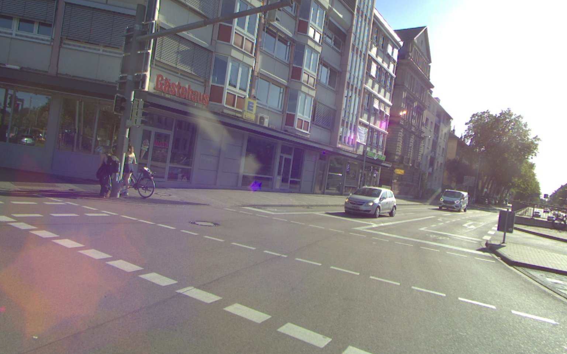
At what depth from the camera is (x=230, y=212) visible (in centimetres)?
1282

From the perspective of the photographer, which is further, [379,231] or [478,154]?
[478,154]

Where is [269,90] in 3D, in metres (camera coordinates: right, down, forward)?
(-0.87, -5.10, 22.20)

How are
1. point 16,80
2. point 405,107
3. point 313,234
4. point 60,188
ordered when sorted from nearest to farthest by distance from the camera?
1. point 313,234
2. point 60,188
3. point 16,80
4. point 405,107

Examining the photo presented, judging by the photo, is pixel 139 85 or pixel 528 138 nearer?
pixel 139 85

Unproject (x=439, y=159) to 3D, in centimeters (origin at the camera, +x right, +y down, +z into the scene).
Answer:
(2939, -315, 6788)

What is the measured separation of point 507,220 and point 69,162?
17171mm

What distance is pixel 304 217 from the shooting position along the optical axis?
14231mm

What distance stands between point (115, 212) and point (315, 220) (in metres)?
7.09

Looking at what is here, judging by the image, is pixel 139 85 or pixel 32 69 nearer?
pixel 139 85

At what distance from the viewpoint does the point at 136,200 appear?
12190 mm

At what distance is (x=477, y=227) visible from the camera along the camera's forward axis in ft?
64.3

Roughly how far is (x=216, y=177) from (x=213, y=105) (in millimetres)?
3658

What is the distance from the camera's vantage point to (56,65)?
47.3 feet

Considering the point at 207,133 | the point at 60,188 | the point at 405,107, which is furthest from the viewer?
the point at 405,107

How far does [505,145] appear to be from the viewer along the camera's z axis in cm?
7029

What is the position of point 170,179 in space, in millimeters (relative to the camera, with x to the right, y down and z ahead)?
(-5575, 130, 18088)

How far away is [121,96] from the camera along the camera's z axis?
46.7 feet

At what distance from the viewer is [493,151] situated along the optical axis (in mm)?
69998

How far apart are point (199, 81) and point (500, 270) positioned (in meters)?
14.6

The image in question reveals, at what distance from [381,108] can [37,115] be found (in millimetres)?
28923

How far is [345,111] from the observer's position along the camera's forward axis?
96.7ft

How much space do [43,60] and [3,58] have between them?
1432 millimetres
